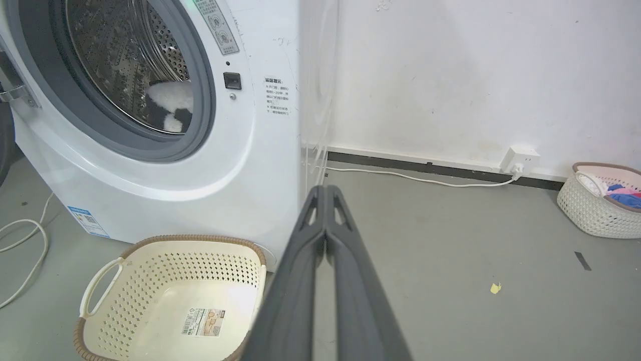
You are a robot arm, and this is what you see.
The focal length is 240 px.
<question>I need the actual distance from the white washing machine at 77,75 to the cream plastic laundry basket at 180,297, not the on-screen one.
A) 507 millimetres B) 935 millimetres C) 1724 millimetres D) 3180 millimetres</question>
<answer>A)</answer>
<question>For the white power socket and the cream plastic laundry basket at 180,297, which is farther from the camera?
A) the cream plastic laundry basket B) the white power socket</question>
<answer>B)</answer>
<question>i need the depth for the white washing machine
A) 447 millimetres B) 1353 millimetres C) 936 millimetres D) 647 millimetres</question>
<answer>A)</answer>
